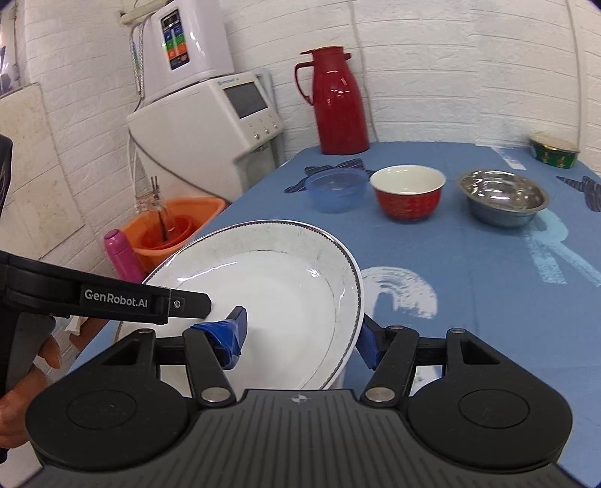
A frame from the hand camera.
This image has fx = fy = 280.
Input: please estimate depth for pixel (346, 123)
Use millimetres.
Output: Roughly 658 mm.
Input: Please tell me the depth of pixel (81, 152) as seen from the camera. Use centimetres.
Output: Roughly 66.8 cm.
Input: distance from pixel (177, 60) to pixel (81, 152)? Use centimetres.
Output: Roughly 43.3 cm.
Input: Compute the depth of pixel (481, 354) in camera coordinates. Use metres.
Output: Roughly 0.069 m.
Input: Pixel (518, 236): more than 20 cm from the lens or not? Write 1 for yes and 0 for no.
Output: 1
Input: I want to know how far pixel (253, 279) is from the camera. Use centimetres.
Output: Roughly 18.1 cm.
